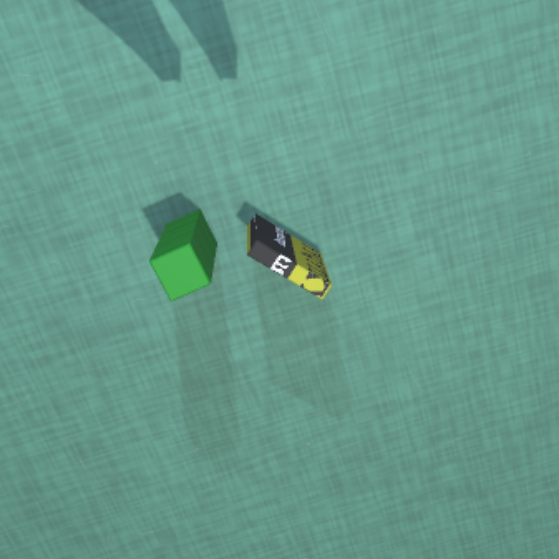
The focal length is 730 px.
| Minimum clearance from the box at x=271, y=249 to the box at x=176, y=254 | 2.1 cm |
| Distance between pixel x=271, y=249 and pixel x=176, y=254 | 5.2 cm |
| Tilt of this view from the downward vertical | 17° |
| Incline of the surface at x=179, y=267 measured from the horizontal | 0° |
